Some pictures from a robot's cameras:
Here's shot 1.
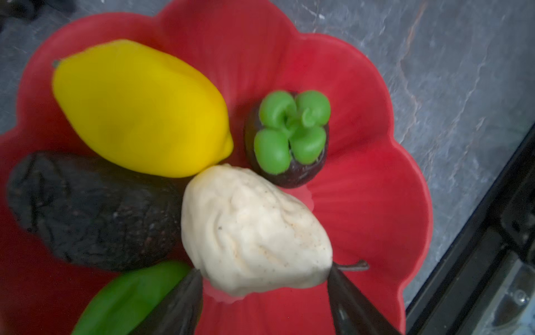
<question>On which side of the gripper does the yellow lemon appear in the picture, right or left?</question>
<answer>Left.</answer>
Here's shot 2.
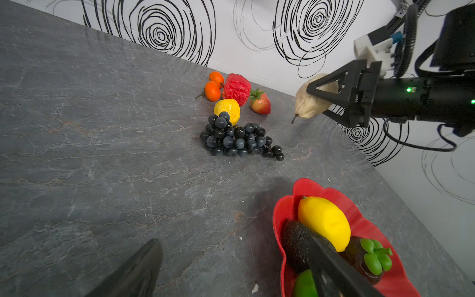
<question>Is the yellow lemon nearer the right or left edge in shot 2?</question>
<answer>Right.</answer>
